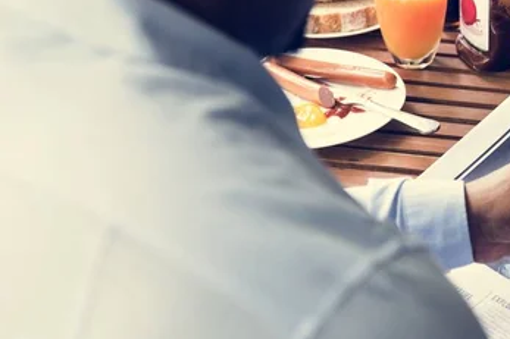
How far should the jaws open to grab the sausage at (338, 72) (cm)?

About 2.1 cm.

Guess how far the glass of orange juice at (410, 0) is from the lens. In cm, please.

It's about 177.4 cm away.

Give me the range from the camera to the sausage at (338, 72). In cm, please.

The depth is 176.4 cm.

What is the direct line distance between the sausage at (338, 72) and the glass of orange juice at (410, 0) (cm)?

Just about 11.9 cm.

